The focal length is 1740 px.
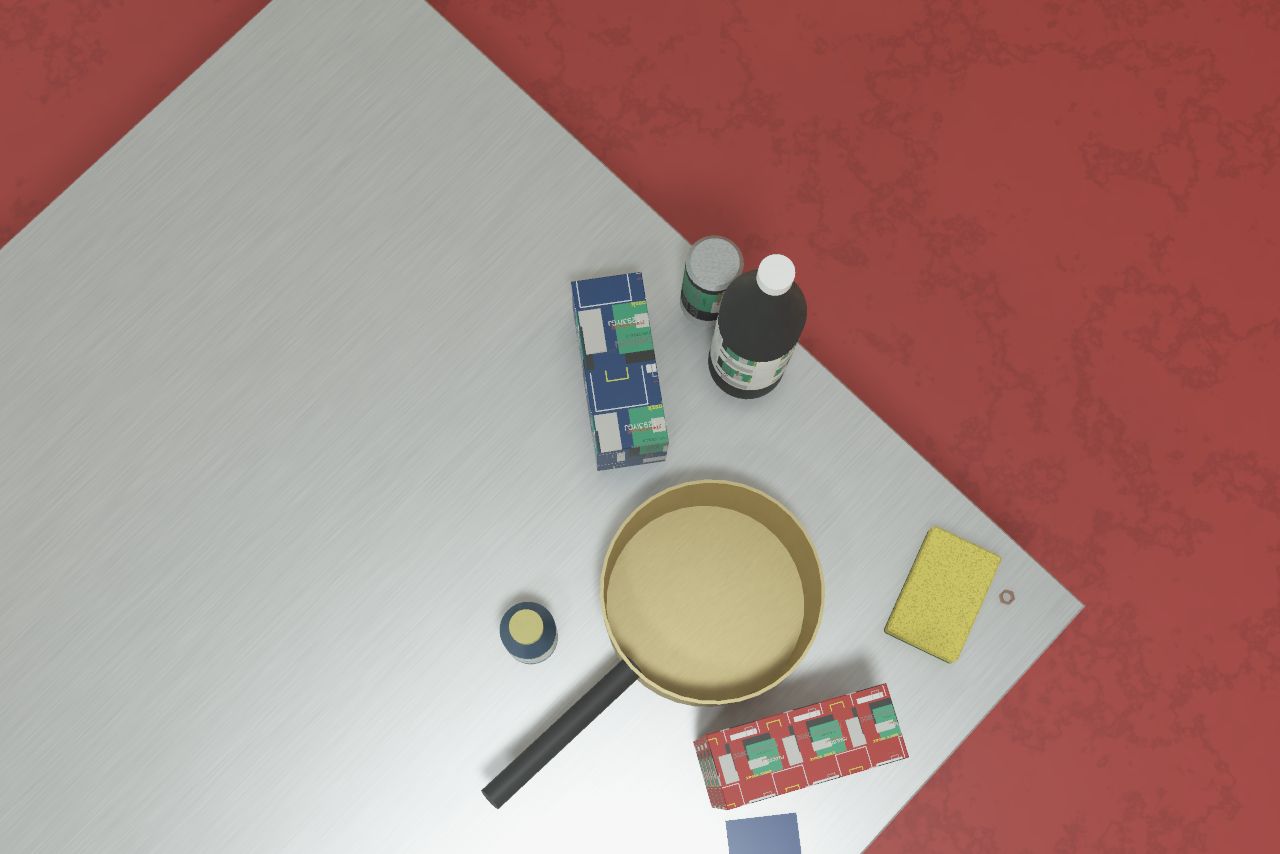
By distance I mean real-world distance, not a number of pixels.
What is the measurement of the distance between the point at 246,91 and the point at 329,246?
0.185m

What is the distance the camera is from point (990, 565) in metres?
1.637

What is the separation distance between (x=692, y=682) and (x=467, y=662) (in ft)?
0.698

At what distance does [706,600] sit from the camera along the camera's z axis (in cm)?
164.8

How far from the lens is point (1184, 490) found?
2459mm

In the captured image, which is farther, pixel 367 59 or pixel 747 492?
pixel 367 59

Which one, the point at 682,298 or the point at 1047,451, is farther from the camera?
the point at 1047,451

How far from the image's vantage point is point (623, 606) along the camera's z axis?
1.645m

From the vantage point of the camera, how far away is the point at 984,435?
2.469 meters

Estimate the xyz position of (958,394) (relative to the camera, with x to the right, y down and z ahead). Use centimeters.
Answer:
(45.5, -4.6, 248.1)

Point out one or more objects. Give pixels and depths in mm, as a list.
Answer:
- bottle [757, 329]: 1487 mm
- sponge [942, 595]: 1631 mm

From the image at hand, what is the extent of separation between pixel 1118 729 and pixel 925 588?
35.11 inches

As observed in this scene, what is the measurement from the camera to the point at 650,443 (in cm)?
158.8

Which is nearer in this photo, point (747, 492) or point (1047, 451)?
point (747, 492)

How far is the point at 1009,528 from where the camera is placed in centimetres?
244.3

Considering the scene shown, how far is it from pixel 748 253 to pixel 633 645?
3.297 ft

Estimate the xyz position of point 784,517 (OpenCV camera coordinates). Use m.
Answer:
(0.131, 0.082, 1.575)

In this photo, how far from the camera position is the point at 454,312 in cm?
170.5
